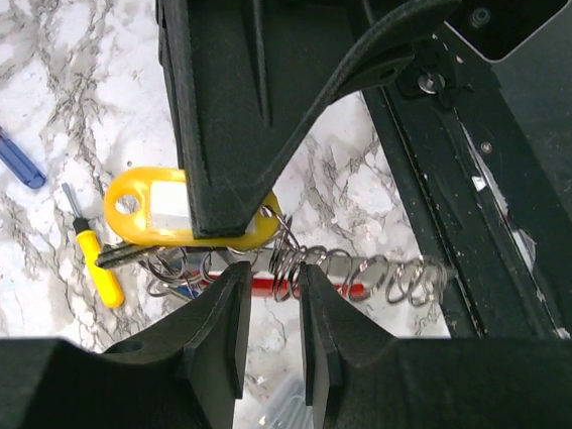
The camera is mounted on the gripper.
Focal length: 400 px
the depth at the blue-and-red screwdriver @ (7, 153) (m)? Just the number.
0.428
Figure out whether the yellow-tagged key @ (148, 208) or the spot at pixel (136, 54) is nearer the camera.
yellow-tagged key @ (148, 208)
Find the depth of the yellow-handled screwdriver @ (108, 289). Report lengths in m. Just the number.
0.369
Checking: how far is the blue-and-red screwdriver @ (7, 153) from the yellow-tagged key @ (148, 208) (m)? Just the number.
0.421
Under 0.7 metres from the camera, the spot at pixel (509, 208)? (yes/no)
Yes.
Under 0.2 metres from the camera, the spot at pixel (0, 71)? (yes/no)
No.
Tell me how far it is between the spot at pixel (509, 208) and the yellow-handled screwdriver @ (108, 289). Report lengths in m. Just the number.
0.400
